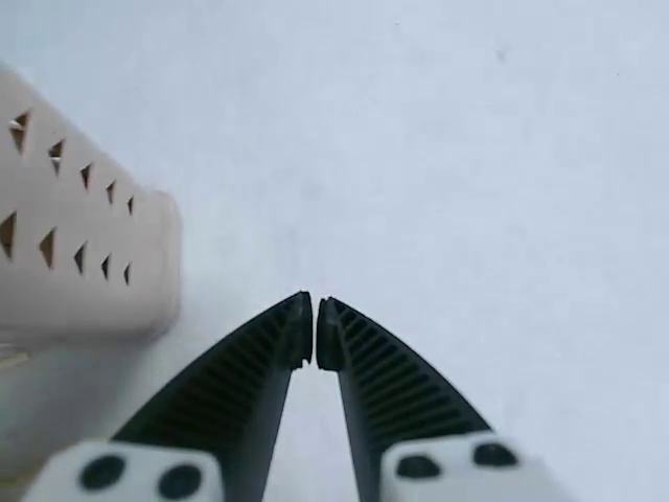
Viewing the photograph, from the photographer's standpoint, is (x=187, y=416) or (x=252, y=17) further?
(x=252, y=17)

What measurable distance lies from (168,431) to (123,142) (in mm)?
189

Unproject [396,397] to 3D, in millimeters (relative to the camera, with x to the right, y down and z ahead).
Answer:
(14, 31, 94)

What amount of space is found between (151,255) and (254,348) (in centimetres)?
10.6

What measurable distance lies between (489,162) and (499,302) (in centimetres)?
6.6

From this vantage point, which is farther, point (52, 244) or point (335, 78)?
point (335, 78)

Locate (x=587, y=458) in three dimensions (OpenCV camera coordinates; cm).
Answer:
(10.9, 9.0, 20.0)

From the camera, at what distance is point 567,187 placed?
22.2 centimetres

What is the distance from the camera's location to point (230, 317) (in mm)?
218

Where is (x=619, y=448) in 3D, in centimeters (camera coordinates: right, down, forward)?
(12.3, 8.6, 20.0)

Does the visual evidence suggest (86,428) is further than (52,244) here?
Yes

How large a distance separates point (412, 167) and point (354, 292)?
66 mm

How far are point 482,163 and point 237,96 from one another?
125 mm

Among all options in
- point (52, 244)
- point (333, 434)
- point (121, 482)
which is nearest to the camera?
point (121, 482)

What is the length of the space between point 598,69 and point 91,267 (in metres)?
0.241

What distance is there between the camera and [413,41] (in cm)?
24.0

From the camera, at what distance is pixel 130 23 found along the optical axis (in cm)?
25.0

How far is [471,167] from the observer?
0.226 metres

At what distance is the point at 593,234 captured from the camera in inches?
8.56

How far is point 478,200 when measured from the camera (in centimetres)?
22.3

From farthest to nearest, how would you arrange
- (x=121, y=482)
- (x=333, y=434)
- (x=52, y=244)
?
(x=333, y=434)
(x=52, y=244)
(x=121, y=482)

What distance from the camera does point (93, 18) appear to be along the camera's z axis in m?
0.252

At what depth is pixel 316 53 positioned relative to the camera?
241 mm
